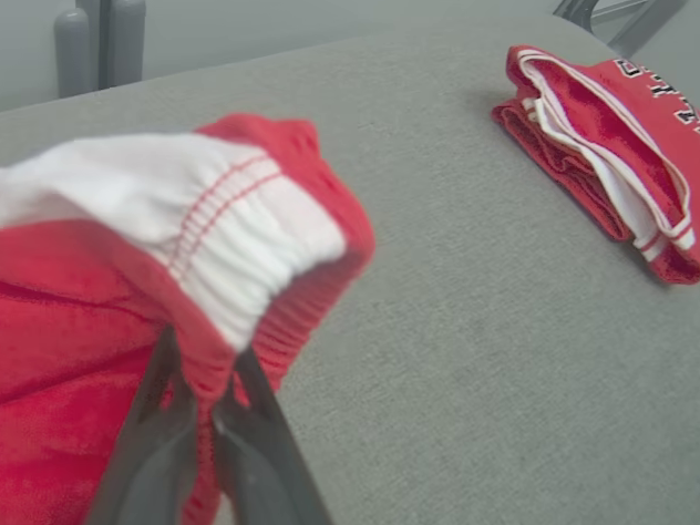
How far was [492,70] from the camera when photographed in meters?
0.485

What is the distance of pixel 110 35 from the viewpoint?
0.584 m

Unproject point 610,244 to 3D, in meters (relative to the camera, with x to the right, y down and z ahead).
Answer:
(0.165, -0.011, 0.400)

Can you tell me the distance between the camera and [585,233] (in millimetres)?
396

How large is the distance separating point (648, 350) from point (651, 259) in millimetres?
63

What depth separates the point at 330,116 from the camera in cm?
37.9

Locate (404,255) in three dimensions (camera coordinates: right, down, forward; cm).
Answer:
(2.9, -0.4, 32.3)

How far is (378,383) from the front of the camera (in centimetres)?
26.9

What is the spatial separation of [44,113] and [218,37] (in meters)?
0.445

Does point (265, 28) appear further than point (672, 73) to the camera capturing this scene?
No

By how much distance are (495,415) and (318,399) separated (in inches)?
3.63

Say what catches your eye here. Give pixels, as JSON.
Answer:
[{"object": "white elastic waistband", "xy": [194, 208]}]

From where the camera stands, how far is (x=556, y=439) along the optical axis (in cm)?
29.6

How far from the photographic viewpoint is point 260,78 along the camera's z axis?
0.388 meters

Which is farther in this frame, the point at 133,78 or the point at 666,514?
the point at 133,78

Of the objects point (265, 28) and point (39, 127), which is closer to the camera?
point (39, 127)

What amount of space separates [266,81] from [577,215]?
0.227 metres

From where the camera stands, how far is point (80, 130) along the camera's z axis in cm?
30.1
